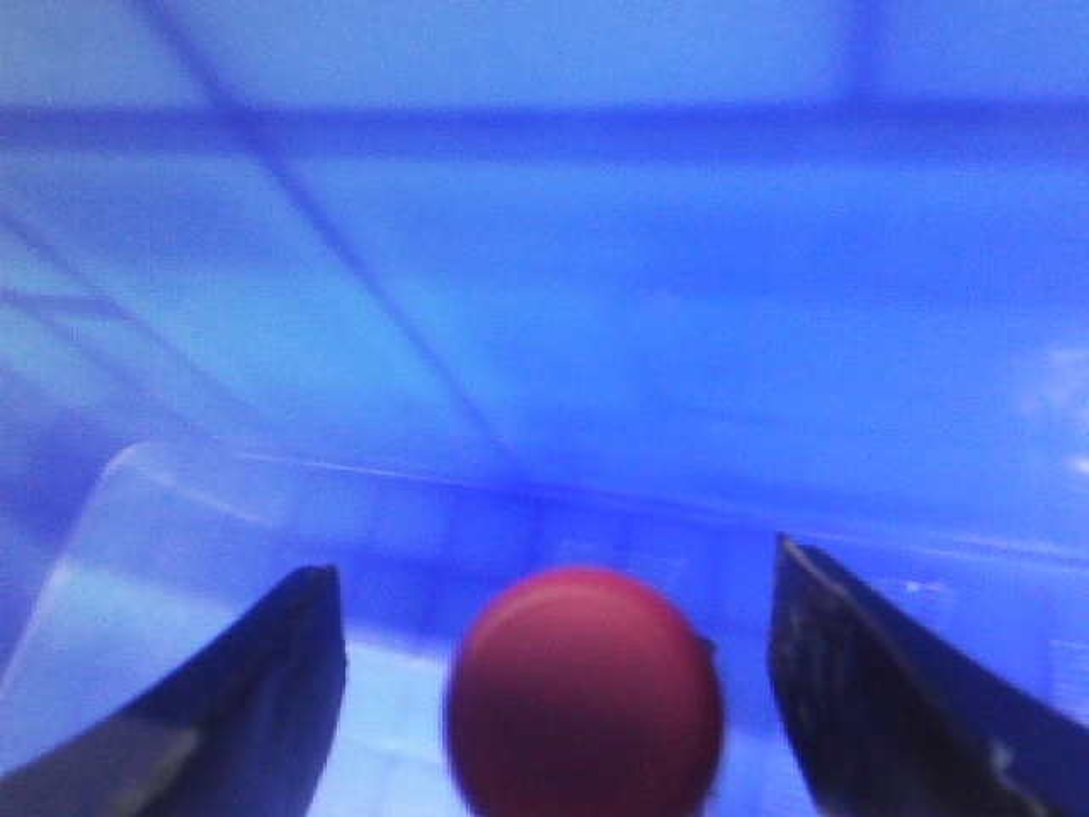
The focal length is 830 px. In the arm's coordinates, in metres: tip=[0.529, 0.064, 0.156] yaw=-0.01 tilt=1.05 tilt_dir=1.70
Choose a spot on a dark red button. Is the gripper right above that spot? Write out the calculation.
Dark red button: pixel (582, 695)
Going straight down, the gripper lands at: (556, 617)
Gap right in the picture ≈ 0.003 m
Gap up in the picture ≈ -0.012 m
Picture right, in the arm's axes = (cos(yaw), sin(yaw)) = (cos(-0.01), sin(-0.01)) = (1.000, -0.010)
Picture up, in the arm's axes = (-sin(yaw), cos(yaw)) = (0.010, 1.000)
Move = gap right · picture right + gap up · picture up = 0.003 · (1.000, -0.010) + (-0.012) · (0.010, 1.000) = (0.003, -0.012) m
Target = tip + move = (0.529, 0.064) + (0.003, -0.012) = (0.532, 0.052) m
Length of the move = √(0.003² + (-0.012)²) = 0.012 m
Lined up (within 0.02 m)? 0.012 < 0.02, so yes
